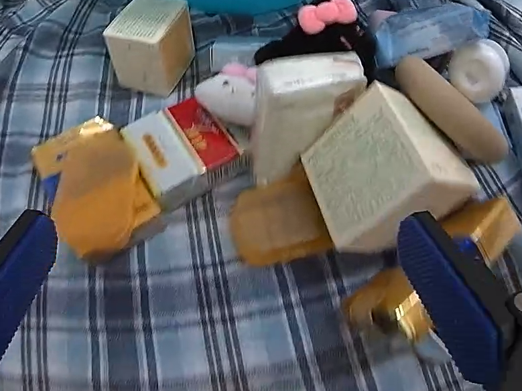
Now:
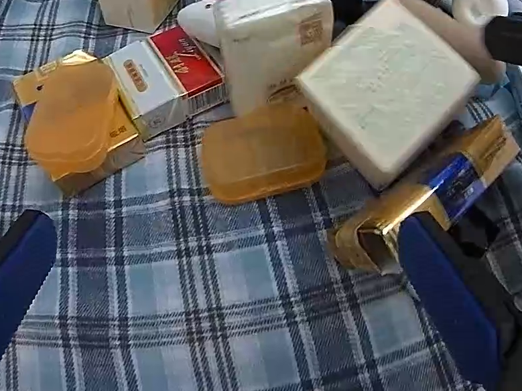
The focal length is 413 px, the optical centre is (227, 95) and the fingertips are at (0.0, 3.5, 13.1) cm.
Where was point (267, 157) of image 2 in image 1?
[289, 225]
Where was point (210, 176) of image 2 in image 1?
[235, 243]
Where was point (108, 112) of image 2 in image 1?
[131, 190]
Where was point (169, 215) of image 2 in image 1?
[193, 285]
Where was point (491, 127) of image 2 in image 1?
[496, 206]
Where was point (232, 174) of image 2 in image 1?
[256, 241]
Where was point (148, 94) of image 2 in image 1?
[168, 171]
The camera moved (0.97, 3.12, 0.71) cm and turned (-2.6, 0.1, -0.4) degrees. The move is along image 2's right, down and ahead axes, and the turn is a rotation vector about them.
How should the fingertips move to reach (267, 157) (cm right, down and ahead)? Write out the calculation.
Match in image 1: (289, 225)
Lens distortion: too large to triangulate
Estimated depth ~ 19.8 cm
Right of the camera = (x - centre x) * depth / focal length = (267 - 227) * 19.8 / 413 = 1.9 cm
Down from the camera = (y - centre y) * depth / focal length = (157 - 95) * 19.8 / 413 = 3.0 cm
From the fingertips = (right, down, depth) - fingertips = (1.9, 3.0, 19.8) - (0.0, 3.5, 13.1) = (1.9, -0.5, 6.7) cm
Would the fingertips close on that exact spot? no
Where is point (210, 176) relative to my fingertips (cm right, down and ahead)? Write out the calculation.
Match in image 1: (235, 243)
Lens distortion: too large to triangulate
Estimated depth ~ 19.7 cm
Right of the camera = (x - centre x) * depth / focal length = (210 - 227) * 19.7 / 413 = -0.8 cm
Down from the camera = (y - centre y) * depth / focal length = (176 - 95) * 19.7 / 413 = 3.9 cm
From the fingertips = (right, down, depth) - fingertips = (-0.8, 3.9, 19.7) - (0.0, 3.5, 13.1) = (-0.8, 0.4, 6.6) cm
Would the fingertips close on that exact spot? no
